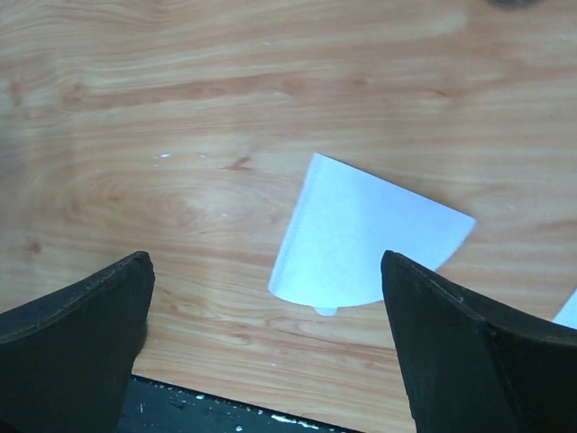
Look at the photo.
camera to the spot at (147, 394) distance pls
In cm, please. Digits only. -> 36.2
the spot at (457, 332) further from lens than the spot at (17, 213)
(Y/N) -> N
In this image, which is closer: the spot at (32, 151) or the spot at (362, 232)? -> spot at (362, 232)
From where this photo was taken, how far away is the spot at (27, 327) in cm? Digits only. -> 7.4
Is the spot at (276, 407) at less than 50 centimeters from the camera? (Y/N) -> Y
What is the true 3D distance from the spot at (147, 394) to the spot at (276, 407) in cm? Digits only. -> 13.2
